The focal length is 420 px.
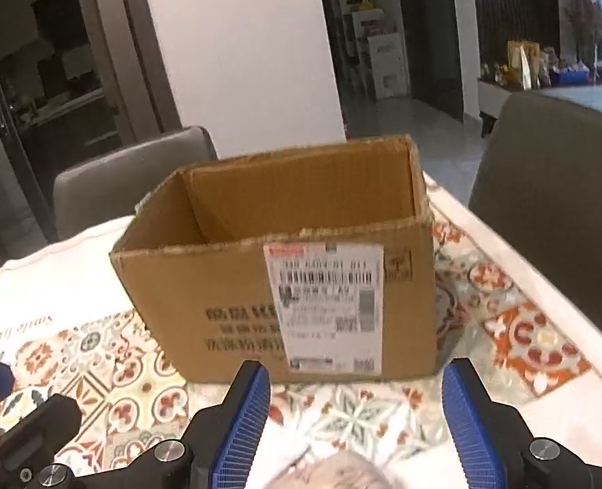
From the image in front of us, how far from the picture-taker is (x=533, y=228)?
0.459 metres

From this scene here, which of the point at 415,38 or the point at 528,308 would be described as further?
the point at 415,38

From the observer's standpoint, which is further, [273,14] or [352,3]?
[352,3]

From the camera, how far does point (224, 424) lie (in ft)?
0.288

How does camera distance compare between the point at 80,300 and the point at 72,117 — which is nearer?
the point at 80,300

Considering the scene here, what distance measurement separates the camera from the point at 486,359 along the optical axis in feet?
1.024

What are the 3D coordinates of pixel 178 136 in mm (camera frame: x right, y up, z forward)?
(-229, 199, 739)

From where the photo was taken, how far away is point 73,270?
613 mm

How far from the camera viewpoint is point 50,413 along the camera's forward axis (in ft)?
0.404

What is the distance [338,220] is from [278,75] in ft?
3.841

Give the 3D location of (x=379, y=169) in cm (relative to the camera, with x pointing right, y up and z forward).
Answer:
(6.8, 6.6, 36.1)

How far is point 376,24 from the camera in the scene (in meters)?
3.361

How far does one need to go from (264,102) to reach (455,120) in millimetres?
1856

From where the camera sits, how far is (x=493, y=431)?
0.254ft

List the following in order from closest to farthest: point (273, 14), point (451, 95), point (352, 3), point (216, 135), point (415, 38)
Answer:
point (273, 14), point (216, 135), point (451, 95), point (415, 38), point (352, 3)

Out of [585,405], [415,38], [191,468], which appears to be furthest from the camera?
[415,38]

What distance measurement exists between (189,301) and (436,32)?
10.181 ft

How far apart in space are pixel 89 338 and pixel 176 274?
0.265 meters

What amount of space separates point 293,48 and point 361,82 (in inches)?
94.36

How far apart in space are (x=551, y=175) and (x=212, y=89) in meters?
1.230

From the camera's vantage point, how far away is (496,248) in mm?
418

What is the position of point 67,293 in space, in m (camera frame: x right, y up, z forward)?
(-0.353, -0.069, 0.558)

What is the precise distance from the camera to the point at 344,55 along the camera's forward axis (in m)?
3.671
